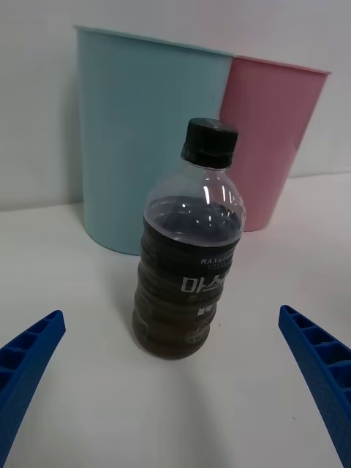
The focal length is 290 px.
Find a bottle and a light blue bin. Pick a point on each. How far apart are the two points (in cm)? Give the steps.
Bottle: pixel (191, 229), depth ≈ 17.2 cm
Light blue bin: pixel (135, 111), depth ≈ 25.8 cm
Gap across the image ≈ 11.8 cm
Depth gap = 25.8 - 17.2 = 8.6 cm
Total distance = sqrt(gap across the image^2 + depth gap^2) = sqrt(11.8^2 + 8.6^2) = 14.6 cm
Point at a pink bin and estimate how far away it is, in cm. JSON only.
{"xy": [270, 114], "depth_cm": 33.6}
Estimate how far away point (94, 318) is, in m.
0.263
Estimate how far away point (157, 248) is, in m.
0.183
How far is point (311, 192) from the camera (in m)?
0.613
